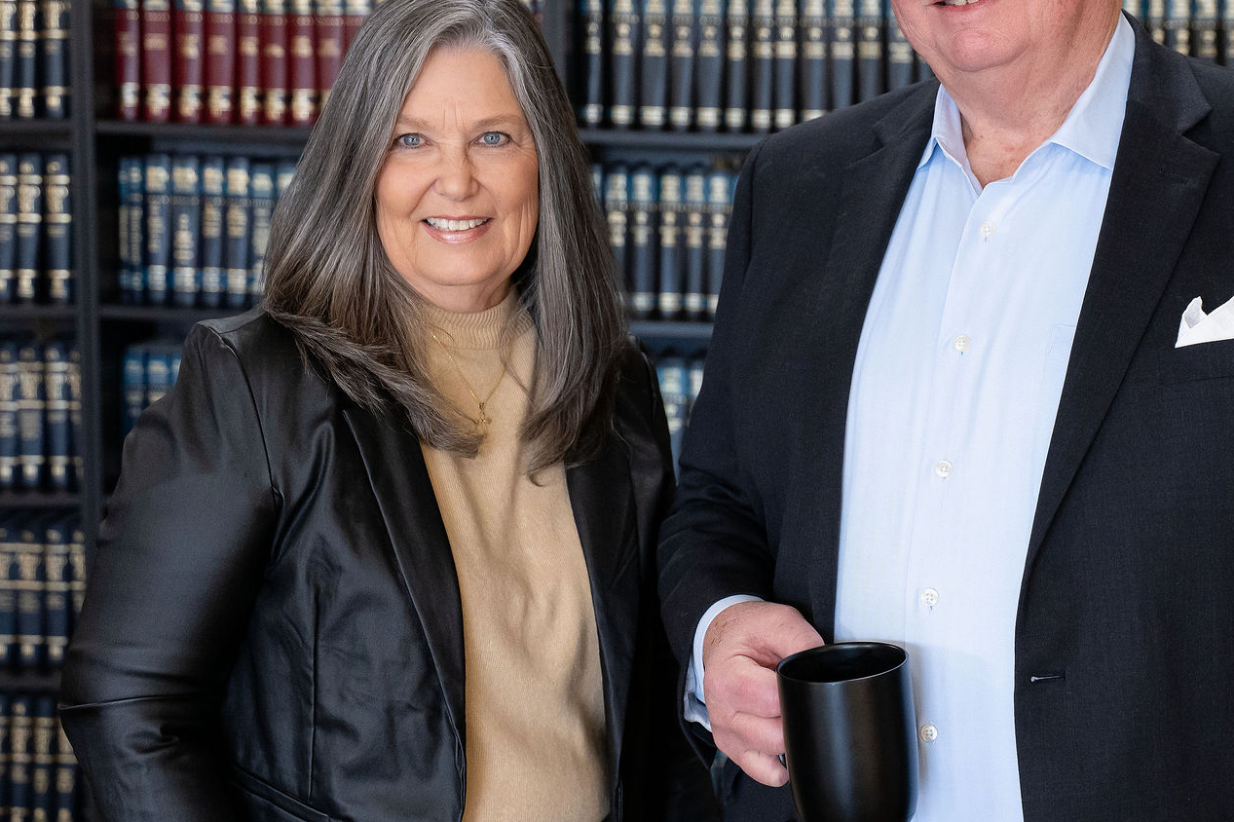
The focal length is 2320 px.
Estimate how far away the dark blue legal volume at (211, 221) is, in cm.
412.7
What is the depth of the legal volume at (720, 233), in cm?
399.9
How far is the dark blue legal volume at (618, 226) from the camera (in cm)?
401.0
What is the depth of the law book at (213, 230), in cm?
412.7
